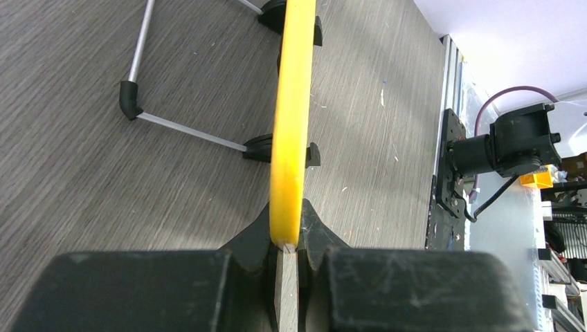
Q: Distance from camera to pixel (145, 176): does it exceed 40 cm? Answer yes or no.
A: No.
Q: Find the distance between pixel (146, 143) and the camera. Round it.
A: Roughly 21 cm.
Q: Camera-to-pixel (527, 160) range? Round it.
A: Roughly 41 cm.
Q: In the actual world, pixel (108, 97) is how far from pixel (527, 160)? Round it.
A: Roughly 49 cm.
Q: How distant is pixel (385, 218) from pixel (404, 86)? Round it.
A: Roughly 23 cm.
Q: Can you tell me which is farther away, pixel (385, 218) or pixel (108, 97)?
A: Pixel (385, 218).
